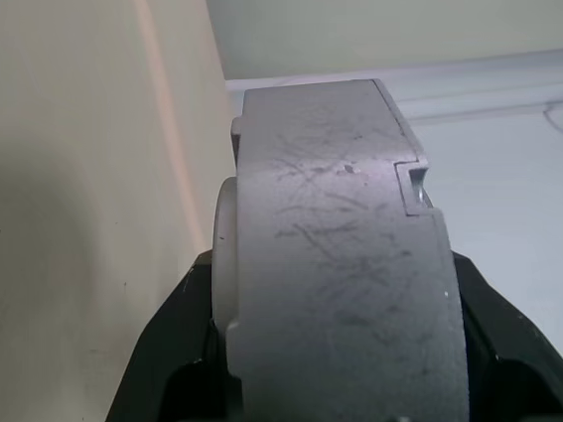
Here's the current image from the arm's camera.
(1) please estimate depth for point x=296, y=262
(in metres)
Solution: ~0.062 metres
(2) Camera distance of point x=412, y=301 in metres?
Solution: ~0.061 metres
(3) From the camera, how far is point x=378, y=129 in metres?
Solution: ~0.076 metres
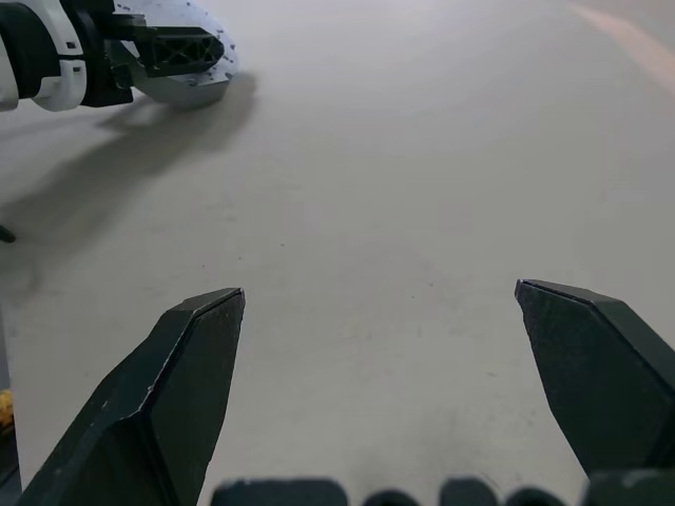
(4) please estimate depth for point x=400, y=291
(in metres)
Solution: ~0.198 metres
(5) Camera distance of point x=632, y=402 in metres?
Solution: ~0.065 metres
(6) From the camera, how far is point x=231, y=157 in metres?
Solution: ~0.270 metres
